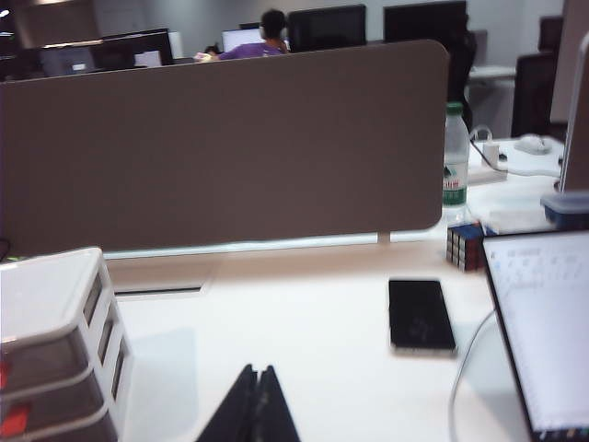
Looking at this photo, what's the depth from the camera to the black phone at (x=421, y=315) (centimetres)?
Approximately 53.3 cm
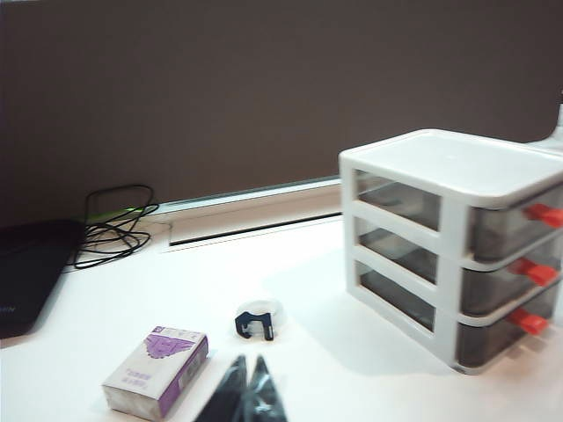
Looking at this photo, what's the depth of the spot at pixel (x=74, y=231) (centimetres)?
Approximately 61.0 cm
